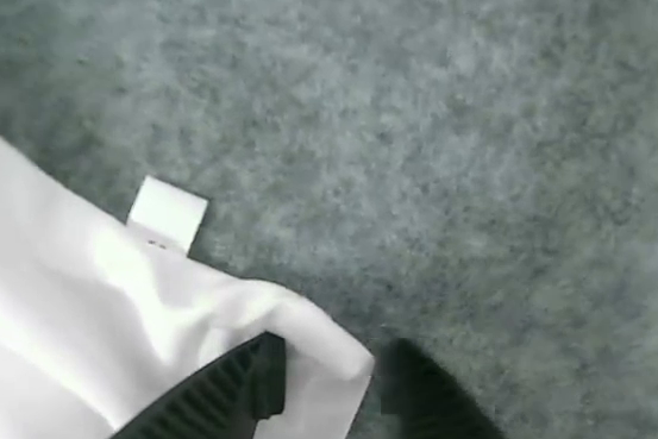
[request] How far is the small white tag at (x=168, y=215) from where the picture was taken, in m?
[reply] 0.113 metres
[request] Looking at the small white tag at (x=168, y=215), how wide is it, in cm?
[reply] 1.4 centimetres
